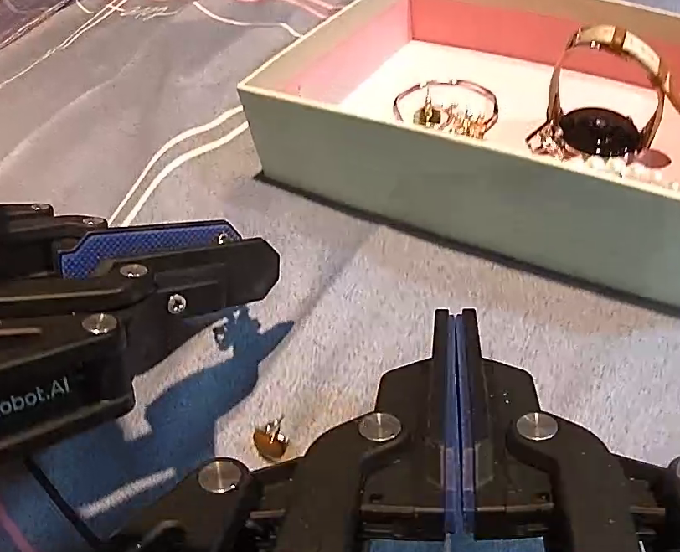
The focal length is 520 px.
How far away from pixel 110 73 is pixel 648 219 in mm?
361

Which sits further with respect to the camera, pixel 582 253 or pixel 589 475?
pixel 582 253

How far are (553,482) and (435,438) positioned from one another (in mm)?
21

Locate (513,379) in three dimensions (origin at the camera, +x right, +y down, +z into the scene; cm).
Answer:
(3.4, 2.2, 9.9)

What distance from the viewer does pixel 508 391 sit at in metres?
0.095

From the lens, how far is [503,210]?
16.4 centimetres

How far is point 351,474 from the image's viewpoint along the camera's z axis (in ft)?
0.247

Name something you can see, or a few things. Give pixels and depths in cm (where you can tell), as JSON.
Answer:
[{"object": "small gold ring", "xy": [269, 440]}, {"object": "box", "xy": [493, 202], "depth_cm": 16.4}]

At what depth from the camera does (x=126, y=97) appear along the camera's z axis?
0.992 ft

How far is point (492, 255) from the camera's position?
0.599 feet

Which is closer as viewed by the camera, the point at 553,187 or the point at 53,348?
the point at 53,348

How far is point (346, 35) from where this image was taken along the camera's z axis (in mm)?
246

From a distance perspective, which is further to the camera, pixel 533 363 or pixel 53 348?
pixel 533 363

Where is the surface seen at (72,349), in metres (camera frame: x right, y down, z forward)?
(-0.048, 0.015, 0.083)

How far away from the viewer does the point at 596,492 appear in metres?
0.064

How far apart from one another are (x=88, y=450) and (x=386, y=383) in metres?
0.115

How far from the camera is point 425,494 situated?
0.074 metres

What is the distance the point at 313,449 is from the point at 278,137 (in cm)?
15.3
